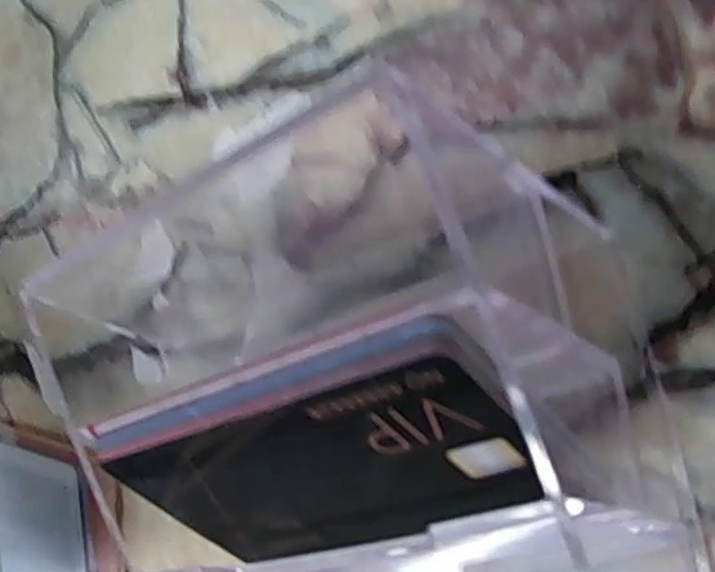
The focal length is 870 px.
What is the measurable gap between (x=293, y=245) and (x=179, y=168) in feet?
0.159

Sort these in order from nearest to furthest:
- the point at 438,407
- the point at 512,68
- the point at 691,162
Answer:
the point at 438,407 < the point at 691,162 < the point at 512,68

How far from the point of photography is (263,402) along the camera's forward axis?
0.457ft

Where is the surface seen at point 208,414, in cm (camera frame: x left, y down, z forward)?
(2.6, 2.2, 14.5)

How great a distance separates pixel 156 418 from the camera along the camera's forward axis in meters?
0.151

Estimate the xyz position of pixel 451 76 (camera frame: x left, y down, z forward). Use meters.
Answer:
(-0.020, -0.046, 0.187)

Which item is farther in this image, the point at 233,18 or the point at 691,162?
the point at 233,18

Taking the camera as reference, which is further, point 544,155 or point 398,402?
point 544,155

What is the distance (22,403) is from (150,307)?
0.274 feet

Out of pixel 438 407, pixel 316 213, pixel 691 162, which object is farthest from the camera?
pixel 316 213

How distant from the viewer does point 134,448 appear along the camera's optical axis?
0.517 feet

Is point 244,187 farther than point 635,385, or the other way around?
point 244,187

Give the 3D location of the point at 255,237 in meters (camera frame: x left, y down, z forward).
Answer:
(0.026, -0.012, 0.221)

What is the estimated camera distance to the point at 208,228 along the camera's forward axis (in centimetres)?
23.0

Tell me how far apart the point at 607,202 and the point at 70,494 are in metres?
0.187

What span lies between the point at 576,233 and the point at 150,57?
0.144m

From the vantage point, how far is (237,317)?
0.737 feet

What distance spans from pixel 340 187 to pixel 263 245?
0.090 feet

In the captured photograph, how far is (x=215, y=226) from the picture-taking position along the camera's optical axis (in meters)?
0.228

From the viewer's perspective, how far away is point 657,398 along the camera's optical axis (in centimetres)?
16.0

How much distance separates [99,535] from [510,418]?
17.4 centimetres

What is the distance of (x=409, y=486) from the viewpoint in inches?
5.69

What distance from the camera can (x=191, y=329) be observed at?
0.769ft
